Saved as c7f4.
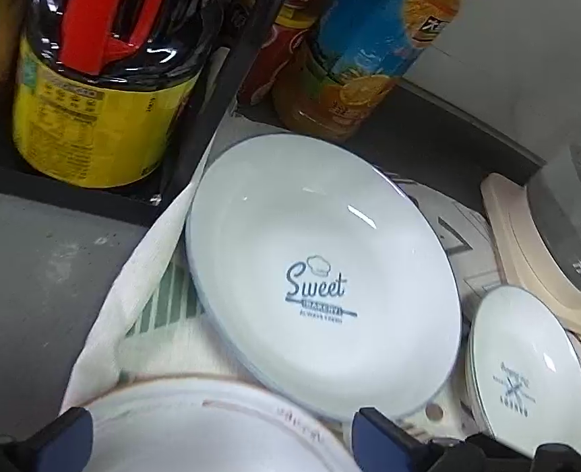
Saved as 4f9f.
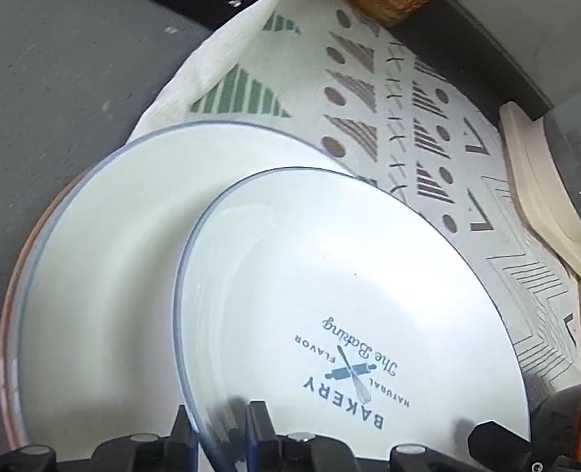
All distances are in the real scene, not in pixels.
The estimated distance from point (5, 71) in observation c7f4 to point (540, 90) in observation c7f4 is 19.2 in.
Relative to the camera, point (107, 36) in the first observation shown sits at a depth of 7.6 in.
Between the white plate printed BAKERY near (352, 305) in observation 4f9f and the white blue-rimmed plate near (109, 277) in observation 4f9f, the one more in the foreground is the white blue-rimmed plate.
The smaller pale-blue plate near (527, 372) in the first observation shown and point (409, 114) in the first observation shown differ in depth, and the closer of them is the smaller pale-blue plate near (527, 372) in the first observation shown.
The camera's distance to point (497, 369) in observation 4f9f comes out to 8.8 in.
